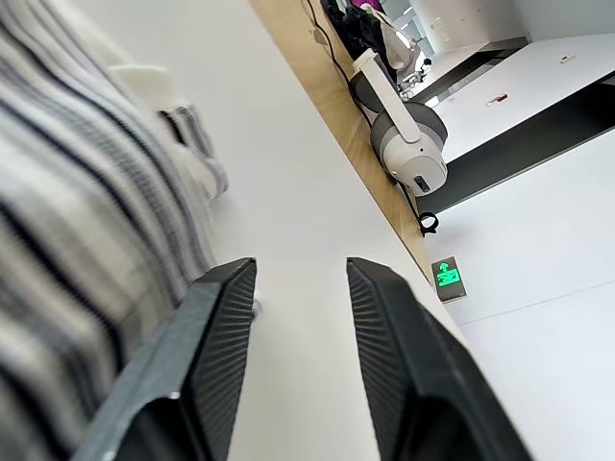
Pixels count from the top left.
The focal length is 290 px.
(1) Compute the depth of the surface at (351, 176) in camera coordinates. (in metres)
Solution: I'd estimate 0.391 m.
(2) What is the distance between the camera and the surface at (178, 273)? (in metres)
Solution: It's 0.104 m away.
(3) How far would I have to move to get from the surface at (400, 329) to the surface at (84, 129) in a straight line? (in metres)
Solution: My estimate is 0.105 m.
(4) Check whether the distance from the camera to the surface at (156, 144) exceeds 0.04 m.
Solution: yep
(5) Find the depth of the surface at (364, 136). (in metres)
Solution: It's 0.581 m away.
(6) what is distance of the surface at (84, 129) to the camera
(in metres)
Solution: The depth is 0.088 m.
(7) Is the separation between the surface at (400, 329) and the camera under 0.03 m?
Solution: nope
